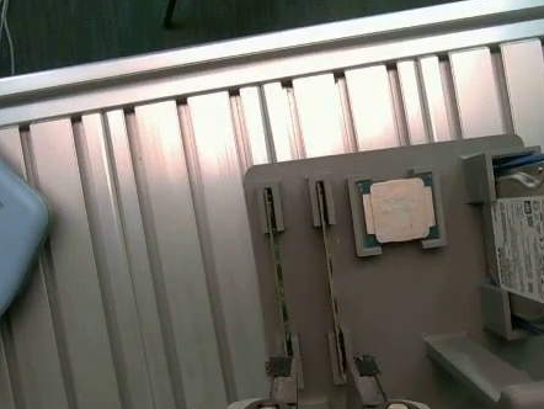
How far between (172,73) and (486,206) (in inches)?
9.80

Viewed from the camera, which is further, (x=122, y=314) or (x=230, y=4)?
(x=230, y=4)

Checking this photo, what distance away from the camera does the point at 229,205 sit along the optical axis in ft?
1.196

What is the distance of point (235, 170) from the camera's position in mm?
365

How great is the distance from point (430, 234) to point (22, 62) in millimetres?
1236

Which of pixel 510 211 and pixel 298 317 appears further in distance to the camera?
pixel 298 317

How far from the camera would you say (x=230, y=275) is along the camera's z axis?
1.188 feet

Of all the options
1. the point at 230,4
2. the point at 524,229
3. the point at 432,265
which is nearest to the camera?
the point at 524,229

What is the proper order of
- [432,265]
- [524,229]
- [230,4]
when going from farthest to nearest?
[230,4] > [432,265] > [524,229]

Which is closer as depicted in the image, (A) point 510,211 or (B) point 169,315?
(A) point 510,211

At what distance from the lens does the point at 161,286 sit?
1.198 ft

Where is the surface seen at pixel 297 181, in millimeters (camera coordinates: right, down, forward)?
(19, -16, 356)

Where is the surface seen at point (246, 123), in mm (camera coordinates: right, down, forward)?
(-19, -60, 367)

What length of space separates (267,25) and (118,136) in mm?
934

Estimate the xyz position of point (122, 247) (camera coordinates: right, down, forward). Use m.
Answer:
(-0.112, 0.032, 0.367)

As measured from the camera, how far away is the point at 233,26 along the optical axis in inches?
47.91

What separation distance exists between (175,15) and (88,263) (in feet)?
3.311

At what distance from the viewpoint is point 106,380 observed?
1.192 ft

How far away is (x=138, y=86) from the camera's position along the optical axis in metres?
0.372

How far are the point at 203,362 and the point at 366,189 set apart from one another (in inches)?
6.92

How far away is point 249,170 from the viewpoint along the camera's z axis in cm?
36.0

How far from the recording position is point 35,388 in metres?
0.365

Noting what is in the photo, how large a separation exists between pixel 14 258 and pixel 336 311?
226 mm
